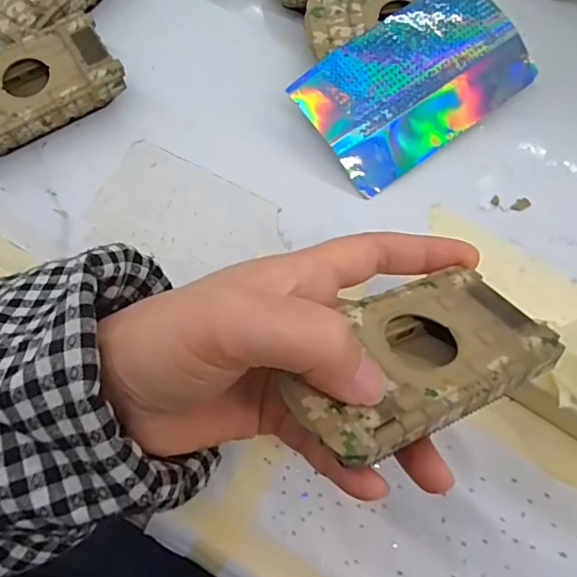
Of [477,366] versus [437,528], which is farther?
[437,528]

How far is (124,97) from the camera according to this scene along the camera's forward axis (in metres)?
0.282

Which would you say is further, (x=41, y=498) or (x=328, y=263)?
(x=328, y=263)

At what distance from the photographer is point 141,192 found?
10.63 inches

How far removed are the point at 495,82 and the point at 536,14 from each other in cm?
8.0

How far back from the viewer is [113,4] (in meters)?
0.298

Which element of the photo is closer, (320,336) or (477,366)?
(320,336)

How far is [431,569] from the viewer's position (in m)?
0.236

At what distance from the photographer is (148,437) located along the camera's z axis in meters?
0.182

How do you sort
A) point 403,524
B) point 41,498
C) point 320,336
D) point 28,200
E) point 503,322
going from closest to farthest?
point 320,336, point 41,498, point 503,322, point 403,524, point 28,200

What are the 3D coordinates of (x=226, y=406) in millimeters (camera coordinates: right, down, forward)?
(-23, 43, 194)

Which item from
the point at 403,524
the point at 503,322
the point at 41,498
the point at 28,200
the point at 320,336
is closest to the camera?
the point at 320,336

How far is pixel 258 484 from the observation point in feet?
0.778

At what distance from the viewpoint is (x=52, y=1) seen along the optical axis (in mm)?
268

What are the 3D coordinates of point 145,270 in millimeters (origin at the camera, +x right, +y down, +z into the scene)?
(-59, -8, 210)

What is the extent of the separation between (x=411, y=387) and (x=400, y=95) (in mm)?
171

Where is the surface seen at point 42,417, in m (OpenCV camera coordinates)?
(-0.075, 0.039, 0.157)

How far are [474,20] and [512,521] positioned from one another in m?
0.249

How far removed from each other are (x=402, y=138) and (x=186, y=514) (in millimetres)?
210

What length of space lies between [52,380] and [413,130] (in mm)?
213

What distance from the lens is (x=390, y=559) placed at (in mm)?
236

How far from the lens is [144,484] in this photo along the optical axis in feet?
0.547

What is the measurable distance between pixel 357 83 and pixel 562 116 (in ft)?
0.409
